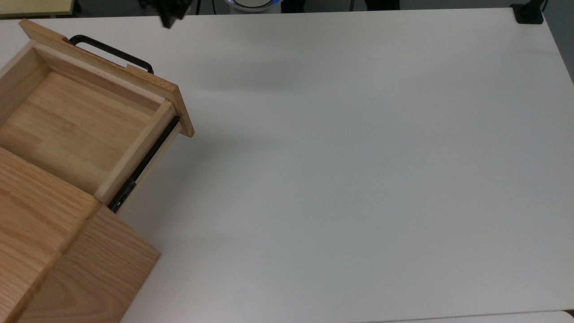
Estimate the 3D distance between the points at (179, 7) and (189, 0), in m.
0.03
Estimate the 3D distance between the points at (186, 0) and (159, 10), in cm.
7.9
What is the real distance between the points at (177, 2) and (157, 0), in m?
0.03
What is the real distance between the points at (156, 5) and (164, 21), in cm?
3.9
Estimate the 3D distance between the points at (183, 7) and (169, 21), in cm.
6.2
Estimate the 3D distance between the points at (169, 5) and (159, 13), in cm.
4.2
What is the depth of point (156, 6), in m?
0.65
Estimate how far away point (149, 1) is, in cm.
64.6
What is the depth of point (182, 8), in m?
0.62
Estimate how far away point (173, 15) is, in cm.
65.6
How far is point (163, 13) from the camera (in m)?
0.66
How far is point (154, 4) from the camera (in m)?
0.64
